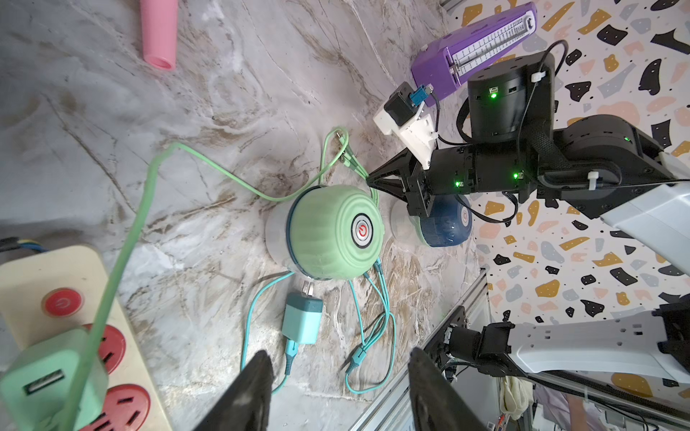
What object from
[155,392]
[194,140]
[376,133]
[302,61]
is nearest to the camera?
[155,392]

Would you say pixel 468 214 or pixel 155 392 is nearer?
pixel 155 392

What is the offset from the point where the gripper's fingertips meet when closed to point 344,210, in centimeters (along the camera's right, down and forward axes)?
(0.3, -6.1, 10.6)

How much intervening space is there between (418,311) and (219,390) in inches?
14.58

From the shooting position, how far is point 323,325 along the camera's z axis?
32.4 centimetres

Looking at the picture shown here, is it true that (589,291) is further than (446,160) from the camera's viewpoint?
Yes

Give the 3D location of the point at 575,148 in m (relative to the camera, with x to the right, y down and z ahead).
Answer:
(0.216, -0.066, 0.222)

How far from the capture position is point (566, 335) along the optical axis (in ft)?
1.252

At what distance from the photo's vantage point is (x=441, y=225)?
362 mm

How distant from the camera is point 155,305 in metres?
0.204

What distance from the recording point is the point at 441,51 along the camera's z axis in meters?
0.466

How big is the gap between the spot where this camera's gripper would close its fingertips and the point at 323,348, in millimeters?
251

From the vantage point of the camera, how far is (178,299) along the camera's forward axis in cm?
21.5

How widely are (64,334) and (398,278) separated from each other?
40.4cm

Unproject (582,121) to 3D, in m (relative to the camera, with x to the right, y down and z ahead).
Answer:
(0.236, -0.095, 0.237)

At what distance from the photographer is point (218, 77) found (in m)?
0.246

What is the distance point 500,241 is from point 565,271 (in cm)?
15.3

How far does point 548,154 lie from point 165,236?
0.358 meters

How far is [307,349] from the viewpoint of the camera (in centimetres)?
30.5

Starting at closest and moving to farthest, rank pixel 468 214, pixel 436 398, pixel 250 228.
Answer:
pixel 436 398 < pixel 250 228 < pixel 468 214

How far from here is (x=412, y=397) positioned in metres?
0.090

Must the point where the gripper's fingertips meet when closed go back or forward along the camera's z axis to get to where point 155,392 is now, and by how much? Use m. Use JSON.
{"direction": "forward", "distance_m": 0.084}

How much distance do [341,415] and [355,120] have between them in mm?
408

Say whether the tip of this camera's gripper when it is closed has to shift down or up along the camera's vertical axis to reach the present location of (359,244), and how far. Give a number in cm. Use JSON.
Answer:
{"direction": "up", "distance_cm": 3.4}

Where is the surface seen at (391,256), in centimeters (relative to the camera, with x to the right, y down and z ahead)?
(9.1, 5.6, 43.3)

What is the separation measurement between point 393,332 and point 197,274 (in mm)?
329

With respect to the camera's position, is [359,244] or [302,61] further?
[302,61]
